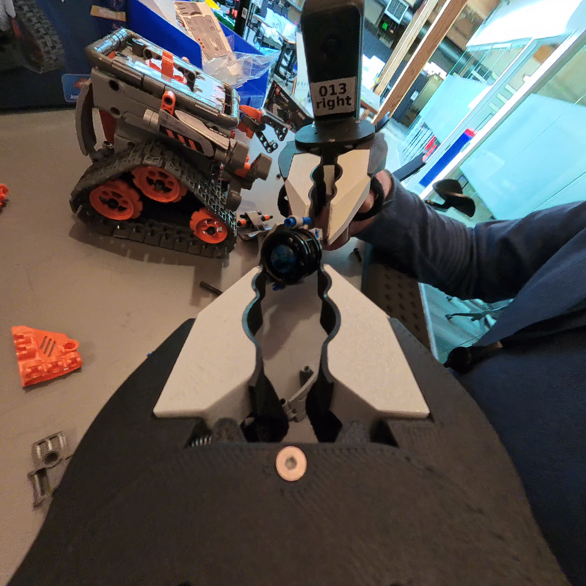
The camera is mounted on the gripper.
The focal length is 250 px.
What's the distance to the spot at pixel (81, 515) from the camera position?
4.6 centimeters.

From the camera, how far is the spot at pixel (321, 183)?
21.7 centimeters.

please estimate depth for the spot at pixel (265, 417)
17.7 centimeters.

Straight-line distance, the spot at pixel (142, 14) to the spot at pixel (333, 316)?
46.0 centimeters.

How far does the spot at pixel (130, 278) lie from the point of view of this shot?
19.9 centimeters.

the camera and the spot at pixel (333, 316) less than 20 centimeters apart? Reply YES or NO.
YES.

